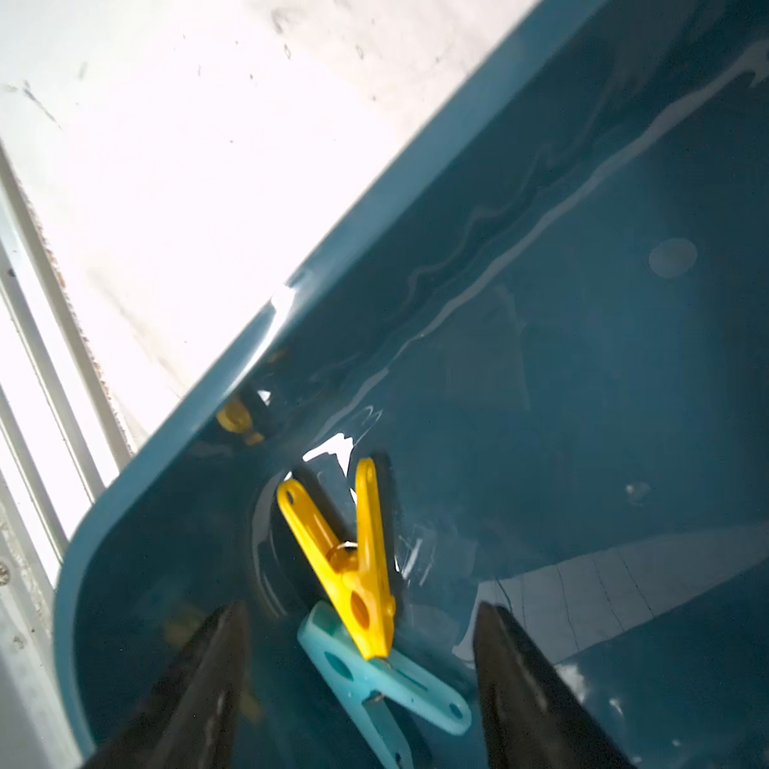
Q: Where's the light-blue clothespin @ 381,680 relative to you, gripper frame, all three ways, in m?
A: Right by 0.005 metres, down by 0.045 metres and forward by 0.017 metres
Q: If the jaws kept going straight ahead, would they pass within 0.034 metres of the yellow clothespin @ 347,567? Write 1 for yes and 0 for no.
A: 1
Q: how much further does the gripper need to advance to be level with the yellow clothespin @ 347,567
Report lengths in m.
A: Around 0.031 metres
